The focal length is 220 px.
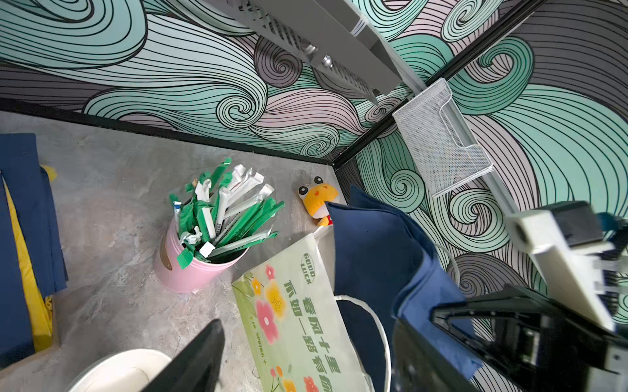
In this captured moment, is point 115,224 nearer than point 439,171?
Yes

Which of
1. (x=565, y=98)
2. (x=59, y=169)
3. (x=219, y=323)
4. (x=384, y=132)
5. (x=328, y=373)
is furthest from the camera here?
(x=384, y=132)

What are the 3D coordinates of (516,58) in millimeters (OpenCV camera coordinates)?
(527, -341, 558)

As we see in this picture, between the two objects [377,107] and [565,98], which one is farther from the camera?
[377,107]

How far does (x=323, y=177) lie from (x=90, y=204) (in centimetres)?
61.3

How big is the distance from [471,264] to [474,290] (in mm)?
70

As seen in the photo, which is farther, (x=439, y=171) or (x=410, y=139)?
(x=410, y=139)

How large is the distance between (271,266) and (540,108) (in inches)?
28.05

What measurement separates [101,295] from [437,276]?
17.30 inches

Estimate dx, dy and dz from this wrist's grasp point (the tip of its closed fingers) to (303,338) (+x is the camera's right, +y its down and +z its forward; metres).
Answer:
(-0.008, 0.118, 0.197)

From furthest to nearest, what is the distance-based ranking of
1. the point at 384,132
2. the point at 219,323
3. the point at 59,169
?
the point at 384,132 → the point at 59,169 → the point at 219,323

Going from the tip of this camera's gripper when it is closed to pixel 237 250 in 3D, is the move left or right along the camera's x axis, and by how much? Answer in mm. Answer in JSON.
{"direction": "left", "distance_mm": 104}

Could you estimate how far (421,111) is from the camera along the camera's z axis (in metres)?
0.632

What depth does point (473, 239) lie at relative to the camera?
62.7 centimetres

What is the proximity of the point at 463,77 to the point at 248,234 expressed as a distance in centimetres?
72.9

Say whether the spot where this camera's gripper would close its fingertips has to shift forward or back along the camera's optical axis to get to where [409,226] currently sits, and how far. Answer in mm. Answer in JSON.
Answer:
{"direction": "forward", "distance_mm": 133}

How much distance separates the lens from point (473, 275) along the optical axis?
628 millimetres

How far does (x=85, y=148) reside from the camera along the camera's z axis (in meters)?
0.380

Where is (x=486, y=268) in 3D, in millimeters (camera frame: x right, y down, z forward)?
(490, 172, 607)

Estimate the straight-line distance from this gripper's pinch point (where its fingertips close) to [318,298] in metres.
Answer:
0.177

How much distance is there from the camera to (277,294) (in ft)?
1.057

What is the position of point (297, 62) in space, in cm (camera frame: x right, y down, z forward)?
(-2.8, -29.2, 49.4)

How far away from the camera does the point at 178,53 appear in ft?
1.295

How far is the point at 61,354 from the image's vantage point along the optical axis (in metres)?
0.272

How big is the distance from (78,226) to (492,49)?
3.200ft

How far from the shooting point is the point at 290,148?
759 mm

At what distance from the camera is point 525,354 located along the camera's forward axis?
176mm
